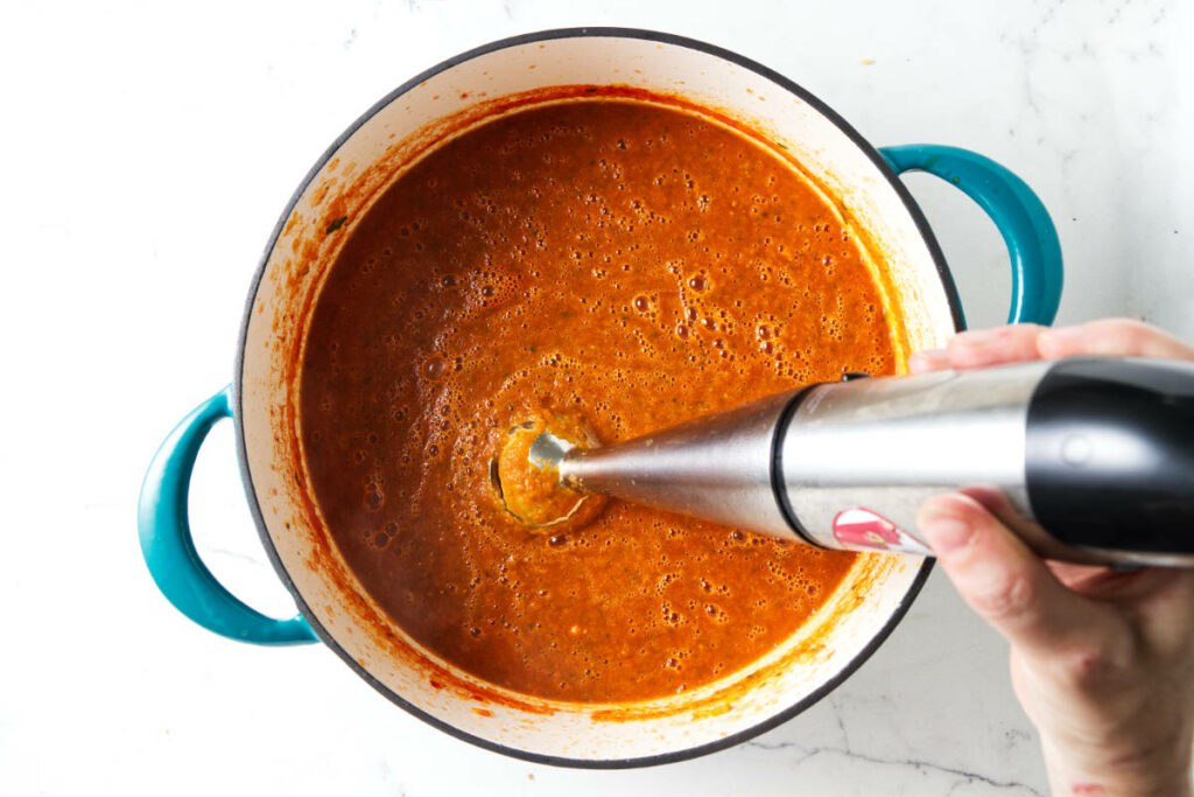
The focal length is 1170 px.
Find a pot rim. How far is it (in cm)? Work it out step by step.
Pixel: (261, 272)
Opposite edges: (542, 762), (632, 28)
Apparent span = sqrt((632 - 542)**2 + (762 - 28)**2) = 739 px
Physical span ~ 25.3 cm
Distance = focal length * physical span / apparent span = 1170 * 25.3 / 739 = 40.1 cm
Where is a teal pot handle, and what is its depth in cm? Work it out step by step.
Pixel: (181, 546)
Opposite edges: (163, 444), (238, 640)
Apparent span = sqrt((238 - 163)**2 + (640 - 444)**2) = 210 px
Physical span ~ 7.3 cm
Distance = focal length * physical span / apparent span = 1170 * 7.3 / 210 = 40.7 cm
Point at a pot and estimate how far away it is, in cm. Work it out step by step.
Pixel: (310, 265)
Opposite edges: (189, 616), (962, 151)
Apparent span = sqrt((962 - 189)**2 + (616 - 151)**2) = 902 px
Physical span ~ 33.0 cm
Distance = focal length * physical span / apparent span = 1170 * 33.0 / 902 = 42.8 cm
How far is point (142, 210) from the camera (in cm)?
47.5
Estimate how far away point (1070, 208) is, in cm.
47.1
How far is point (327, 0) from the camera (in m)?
0.471
